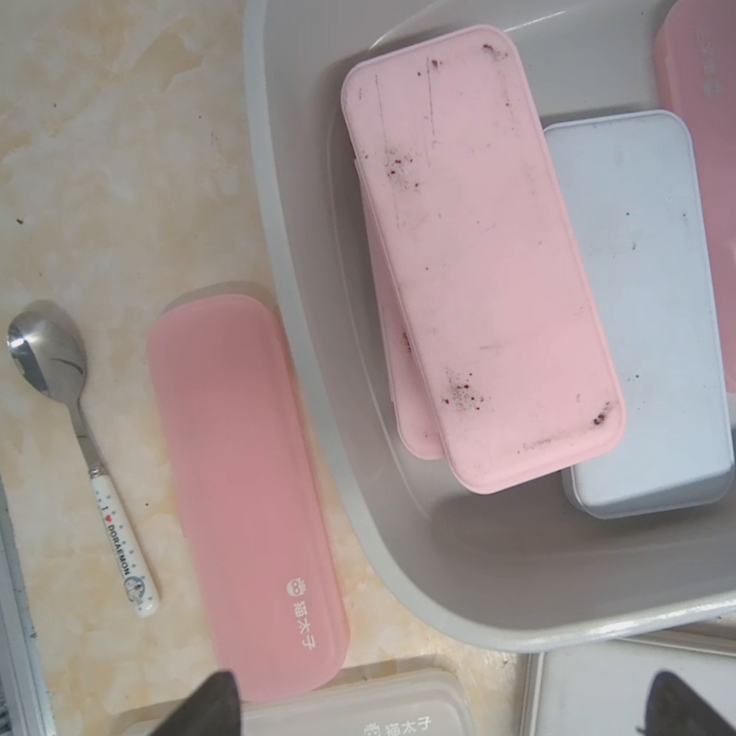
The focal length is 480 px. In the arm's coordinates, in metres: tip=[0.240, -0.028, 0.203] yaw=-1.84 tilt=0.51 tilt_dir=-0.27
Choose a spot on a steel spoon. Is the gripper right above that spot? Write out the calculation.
Steel spoon: at (78, 432)
Spot straight below the gripper: (423, 511)
Offset right in the image ≈ -0.204 m
Offset up in the image ≈ 0.044 m
Image right, in the arm's axes = (cos(yaw), sin(yaw)) = (cos(-1.84), sin(-1.84)) = (-0.266, -0.964)
Image up, in the arm's axes = (-sin(yaw), cos(yaw)) = (0.964, -0.266)
Move = offset right × image right + offset up × image up = -0.204 × (-0.266, -0.964) + 0.044 × (0.964, -0.266) = (0.097, 0.185) m
New position = tip + move = (0.240, -0.028) + (0.097, 0.185) = (0.337, 0.157) m
Distance to move = √(0.097² + 0.185²) = 0.209 m
Lined up (within 0.02 m)? 0.209 ≥ 0.02, so no
